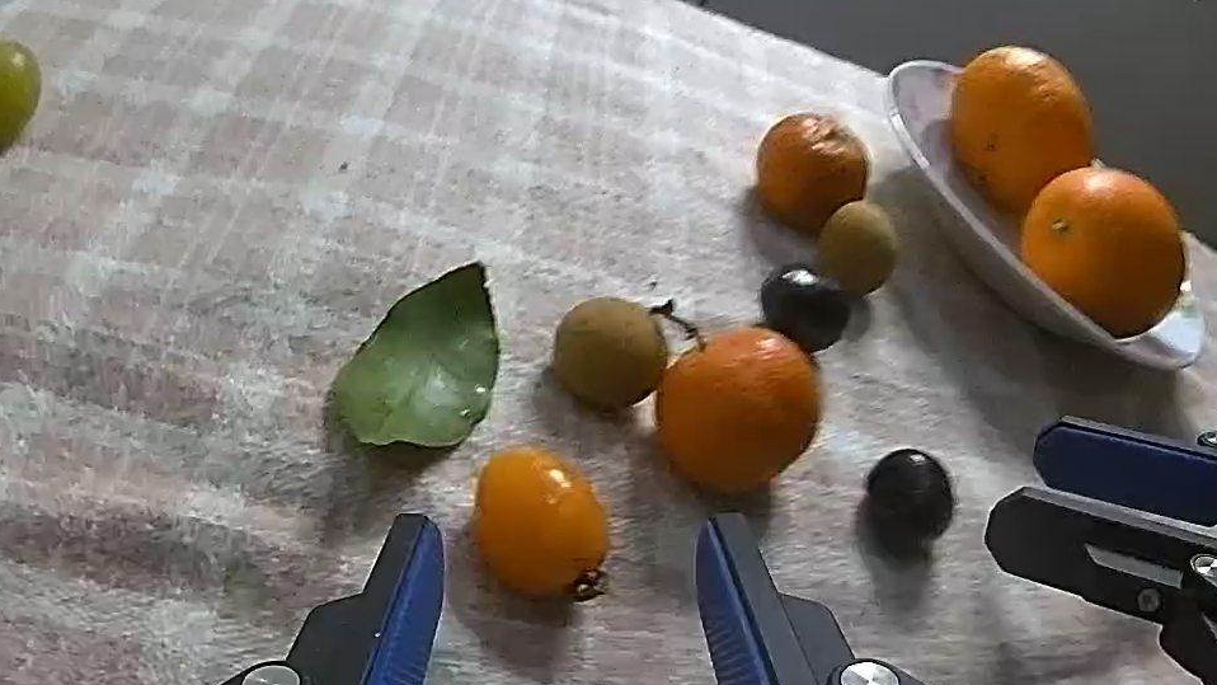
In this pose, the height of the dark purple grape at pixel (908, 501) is 1.8cm.
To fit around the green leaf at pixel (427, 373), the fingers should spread 3.2cm.
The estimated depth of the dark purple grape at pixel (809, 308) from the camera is 20.4cm.
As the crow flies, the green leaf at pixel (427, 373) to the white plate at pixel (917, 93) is 25.5cm.
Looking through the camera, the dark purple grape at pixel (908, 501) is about 17.0cm away.
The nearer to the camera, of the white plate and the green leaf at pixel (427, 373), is the green leaf.
